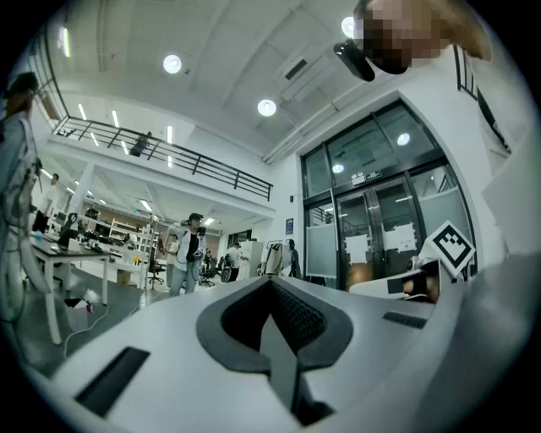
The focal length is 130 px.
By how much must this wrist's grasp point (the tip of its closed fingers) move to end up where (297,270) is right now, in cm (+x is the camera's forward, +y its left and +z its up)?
(280.6, -69.3, -127.1)

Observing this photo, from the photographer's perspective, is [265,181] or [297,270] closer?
[297,270]

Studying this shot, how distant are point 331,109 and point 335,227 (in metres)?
3.377

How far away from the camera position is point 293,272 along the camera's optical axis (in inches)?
114.38

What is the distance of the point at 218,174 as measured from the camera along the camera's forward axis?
3.666 metres

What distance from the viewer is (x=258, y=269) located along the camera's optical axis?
3670 millimetres

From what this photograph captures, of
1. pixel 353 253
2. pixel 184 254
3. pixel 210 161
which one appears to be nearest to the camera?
pixel 184 254

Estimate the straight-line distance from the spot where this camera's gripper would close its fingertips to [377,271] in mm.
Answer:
2976

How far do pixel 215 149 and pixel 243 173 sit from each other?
128.2cm

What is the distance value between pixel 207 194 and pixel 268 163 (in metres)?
3.085

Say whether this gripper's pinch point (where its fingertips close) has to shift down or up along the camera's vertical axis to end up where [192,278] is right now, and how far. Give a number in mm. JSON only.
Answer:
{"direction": "down", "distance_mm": 900}

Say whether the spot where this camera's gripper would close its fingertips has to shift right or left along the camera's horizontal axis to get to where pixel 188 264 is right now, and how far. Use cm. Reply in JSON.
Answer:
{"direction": "left", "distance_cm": 120.0}

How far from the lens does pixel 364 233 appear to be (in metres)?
2.342

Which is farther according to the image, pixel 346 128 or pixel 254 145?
pixel 254 145

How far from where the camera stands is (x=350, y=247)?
2525mm

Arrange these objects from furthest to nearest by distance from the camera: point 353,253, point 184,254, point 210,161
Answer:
point 210,161, point 353,253, point 184,254

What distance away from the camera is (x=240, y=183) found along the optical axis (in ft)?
13.752

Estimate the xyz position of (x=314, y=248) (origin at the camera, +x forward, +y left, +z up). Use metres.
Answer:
(3.308, -1.246, -0.891)

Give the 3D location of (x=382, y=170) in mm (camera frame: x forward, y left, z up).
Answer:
(2157, -2461, 978)

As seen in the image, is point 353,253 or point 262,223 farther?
point 262,223

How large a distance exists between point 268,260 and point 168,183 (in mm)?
3250

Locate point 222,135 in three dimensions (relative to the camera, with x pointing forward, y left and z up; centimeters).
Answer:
(400.9, 164.8, 285.4)

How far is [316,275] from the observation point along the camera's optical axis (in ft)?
9.969

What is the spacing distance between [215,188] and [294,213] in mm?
2353

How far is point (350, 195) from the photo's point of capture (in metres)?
2.784

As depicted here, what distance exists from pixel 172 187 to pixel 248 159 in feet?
9.732

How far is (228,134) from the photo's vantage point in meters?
4.099
